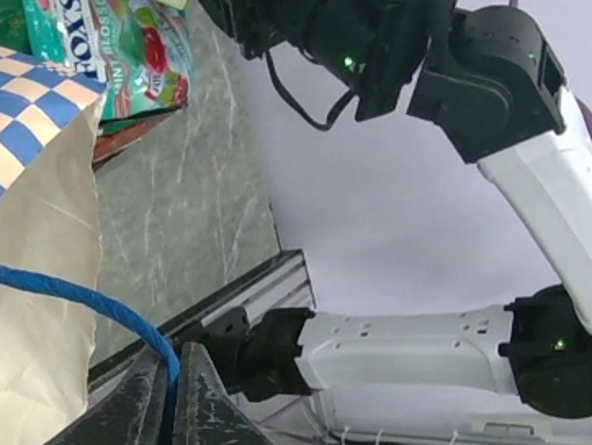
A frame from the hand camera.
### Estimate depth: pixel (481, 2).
783 mm

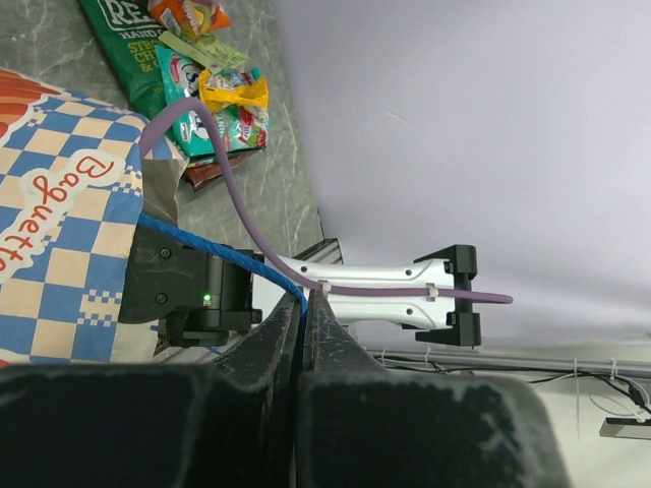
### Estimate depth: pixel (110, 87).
490 mm

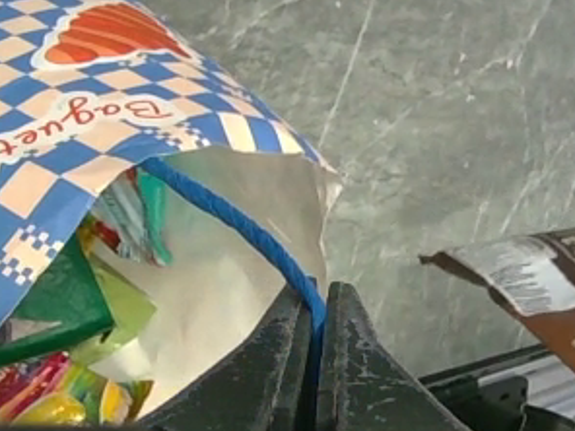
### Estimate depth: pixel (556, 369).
903 mm

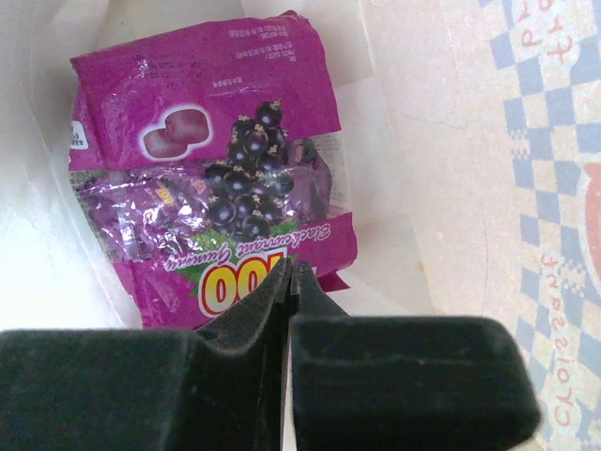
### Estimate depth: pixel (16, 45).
190 mm

